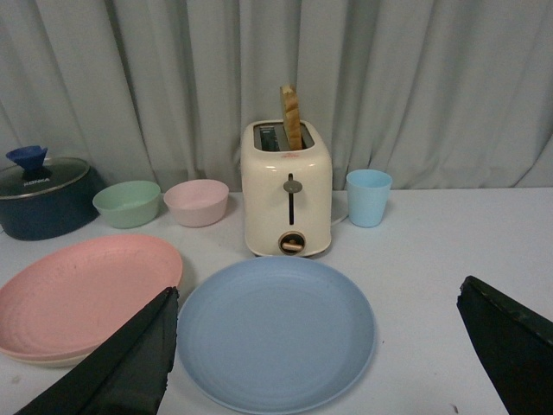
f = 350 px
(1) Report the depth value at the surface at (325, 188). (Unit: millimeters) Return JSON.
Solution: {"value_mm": 484}
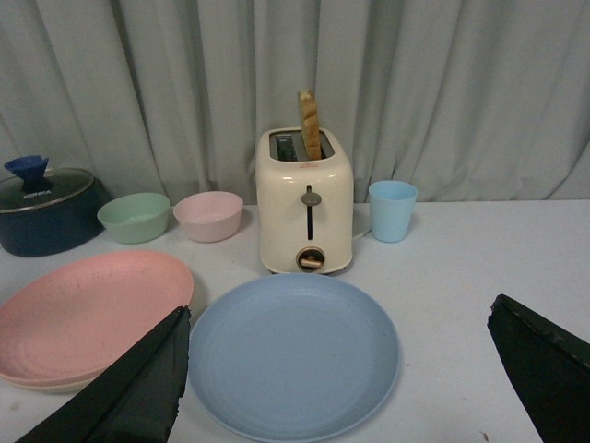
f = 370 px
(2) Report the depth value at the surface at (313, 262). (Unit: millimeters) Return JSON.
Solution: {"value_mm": 497}
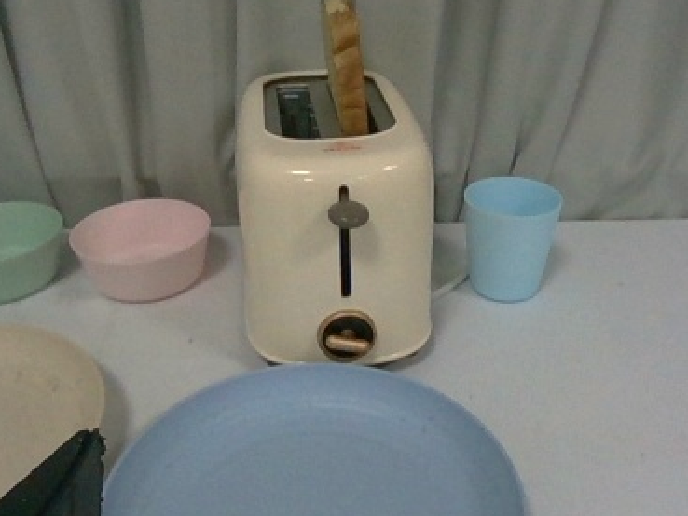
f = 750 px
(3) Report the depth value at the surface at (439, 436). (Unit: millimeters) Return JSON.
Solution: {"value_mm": 454}
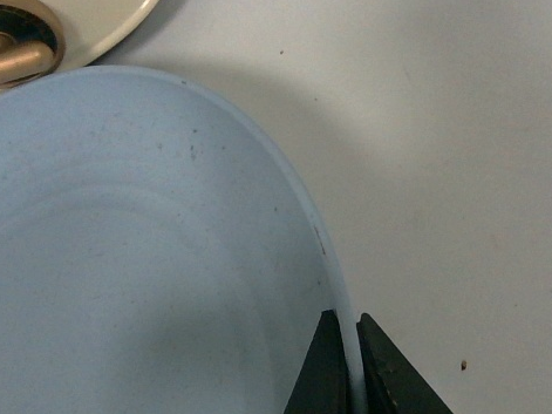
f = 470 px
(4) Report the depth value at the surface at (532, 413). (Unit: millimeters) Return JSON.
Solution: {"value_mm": 127}
